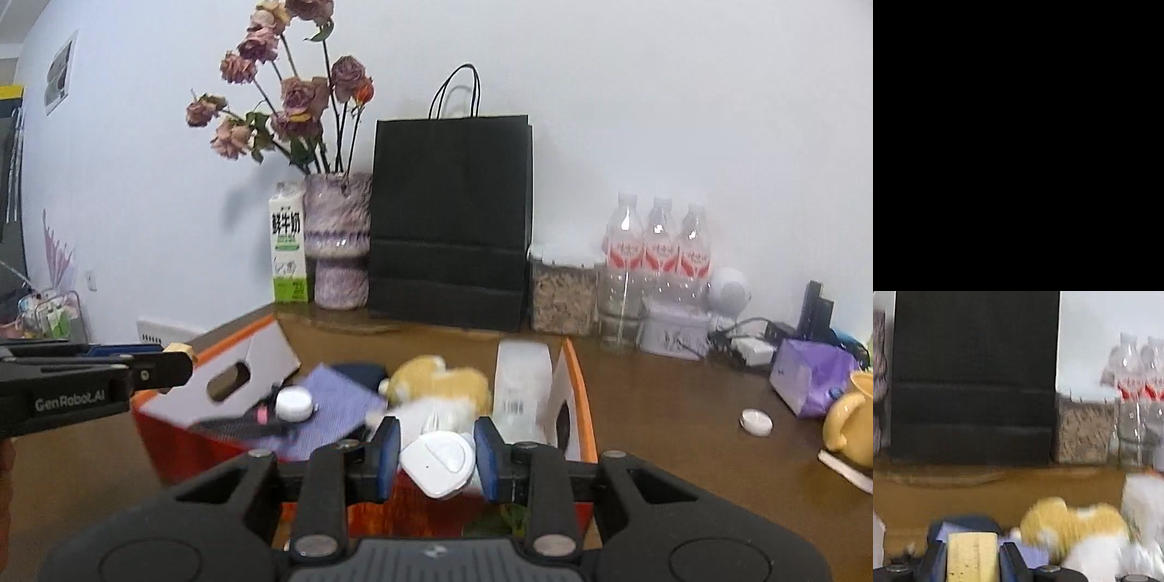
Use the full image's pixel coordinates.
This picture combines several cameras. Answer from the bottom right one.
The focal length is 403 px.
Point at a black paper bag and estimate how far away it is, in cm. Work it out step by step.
Position in the image: (974, 361)
Endpoints: (891, 359), (1056, 363)
Size in the image = sqrt((1056 - 891)^2 + (363 - 359)^2) = 165 px
Physical size: about 25.8 cm
Depth = focal length * physical size / size in the image = 403 * 25.8 / 165 = 63.0 cm
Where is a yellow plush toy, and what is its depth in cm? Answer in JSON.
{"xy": [1071, 523], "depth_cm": 35.9}
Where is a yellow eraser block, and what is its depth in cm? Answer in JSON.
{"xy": [972, 568], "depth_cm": 13.4}
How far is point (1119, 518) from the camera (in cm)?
35.3
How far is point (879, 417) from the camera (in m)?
0.67
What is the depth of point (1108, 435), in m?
0.66
